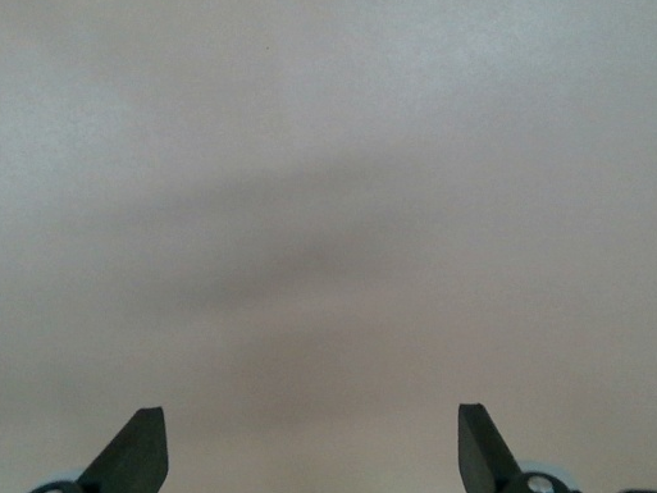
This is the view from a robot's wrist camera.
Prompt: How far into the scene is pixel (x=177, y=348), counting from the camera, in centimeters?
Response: Pixel (x=177, y=348) sits about 67.1 cm away.

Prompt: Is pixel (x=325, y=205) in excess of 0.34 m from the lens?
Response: Yes.

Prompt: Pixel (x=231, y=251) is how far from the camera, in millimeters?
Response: Roughly 624 mm.

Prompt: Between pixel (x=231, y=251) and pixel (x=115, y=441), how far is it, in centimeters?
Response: 49.9 cm or so.

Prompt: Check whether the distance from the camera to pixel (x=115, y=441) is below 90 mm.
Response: No.

